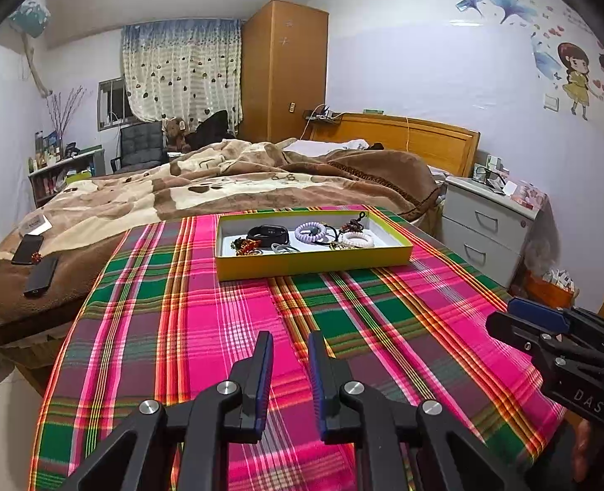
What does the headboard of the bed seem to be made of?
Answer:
Wood
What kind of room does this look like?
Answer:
A bedroom
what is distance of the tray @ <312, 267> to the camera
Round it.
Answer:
It's about 33 centimeters away.
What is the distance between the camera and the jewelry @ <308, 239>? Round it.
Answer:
About 40 centimeters from the camera.
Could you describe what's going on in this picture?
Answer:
A dark robotic gripper points toward a table covered with a bright plaid cloth, where a shallow yellow-green box holds bracelets and other small accessories. Behind it is a bed with a brown patterned blanket, along with a tall cabinet, a patterned curtain and a nightstand. Part of another dark device shows at the right edge.
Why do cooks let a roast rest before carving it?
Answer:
Resting helps the meat hold on to its juices when it's cut.
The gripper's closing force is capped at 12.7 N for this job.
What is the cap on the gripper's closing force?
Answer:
The closing force is capped at 12.7 N.
